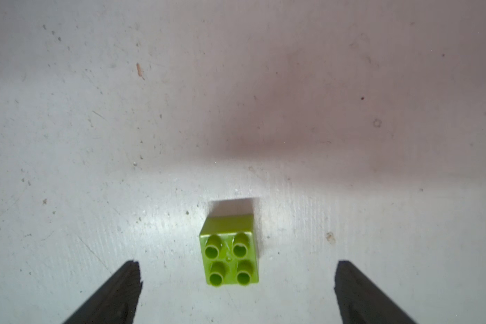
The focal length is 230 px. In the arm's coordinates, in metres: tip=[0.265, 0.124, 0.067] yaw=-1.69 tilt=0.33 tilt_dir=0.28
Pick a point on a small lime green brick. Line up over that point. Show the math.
Small lime green brick: at (225, 236)
Spot straight below the gripper: (242, 218)
Error right in the image ≈ -0.009 m
Error up in the image ≈ -0.006 m
Image right, in the arm's axes = (cos(yaw), sin(yaw)) = (cos(-1.69), sin(-1.69)) = (-0.119, -0.993)
Image up, in the arm's axes = (-sin(yaw), cos(yaw)) = (0.993, -0.119)
Move = error right × image right + error up × image up = -0.009 × (-0.119, -0.993) + (-0.006) × (0.993, -0.119) = (-0.005, 0.010) m
New position = tip + move = (0.265, 0.124) + (-0.005, 0.010) = (0.260, 0.134) m
Distance to move = √((-0.005)² + 0.010²) = 0.011 m
Lined up to begin with (within 0.02 m)? 0.011 < 0.02, so yes
